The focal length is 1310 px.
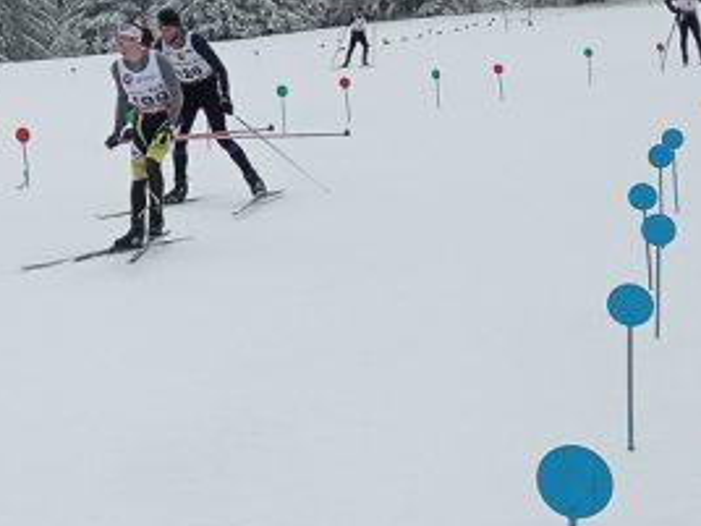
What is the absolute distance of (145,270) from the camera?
1083 cm

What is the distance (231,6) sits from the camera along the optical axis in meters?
55.3

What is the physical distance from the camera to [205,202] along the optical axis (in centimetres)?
1429

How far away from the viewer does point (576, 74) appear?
28.2 metres

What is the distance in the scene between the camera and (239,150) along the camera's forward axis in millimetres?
13623

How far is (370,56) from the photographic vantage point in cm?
3682
